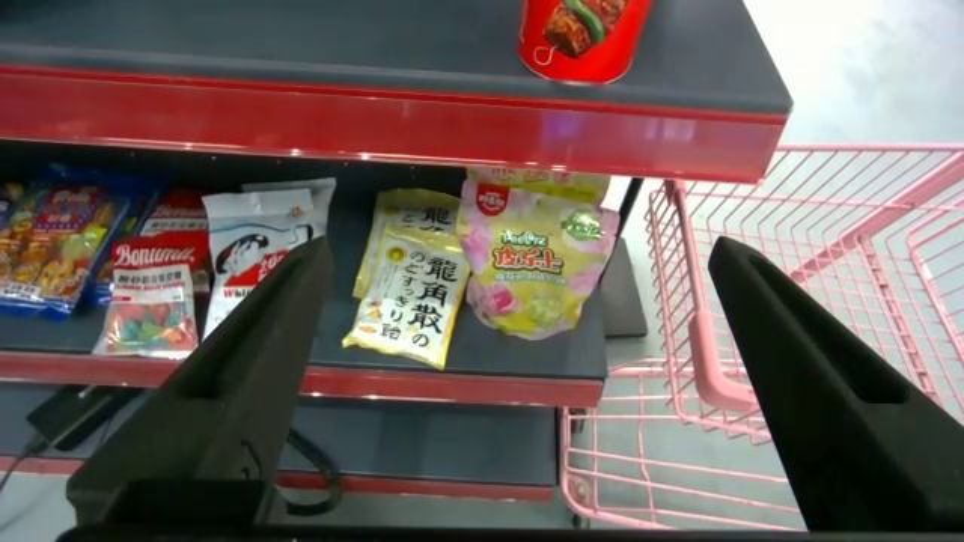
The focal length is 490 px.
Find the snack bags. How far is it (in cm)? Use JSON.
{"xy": [437, 279], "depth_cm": 64.8}
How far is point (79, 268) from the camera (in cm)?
63.8
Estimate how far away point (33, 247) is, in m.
0.65
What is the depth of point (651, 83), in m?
0.31
